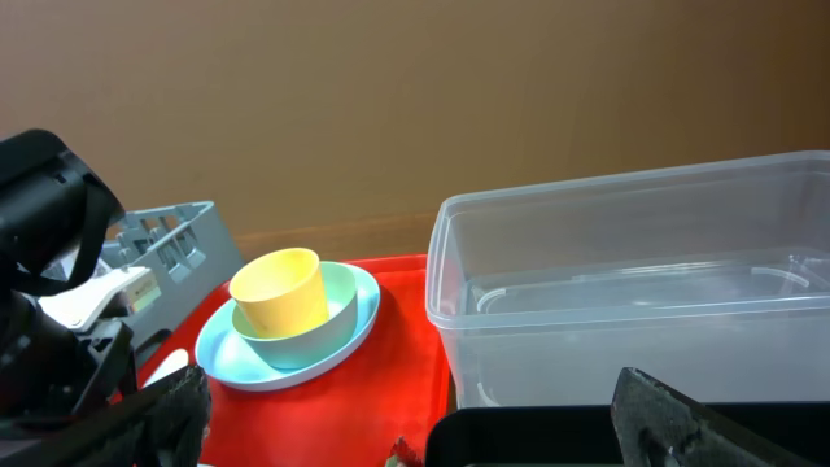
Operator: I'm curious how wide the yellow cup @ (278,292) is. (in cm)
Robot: About 6.6 cm.
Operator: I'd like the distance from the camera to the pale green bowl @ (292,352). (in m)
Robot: About 0.347 m.
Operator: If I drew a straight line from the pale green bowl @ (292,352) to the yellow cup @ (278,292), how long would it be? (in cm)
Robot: About 5.1 cm.
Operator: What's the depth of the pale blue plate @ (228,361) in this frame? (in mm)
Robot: About 391 mm.
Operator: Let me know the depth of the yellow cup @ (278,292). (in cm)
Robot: About 34.5 cm.
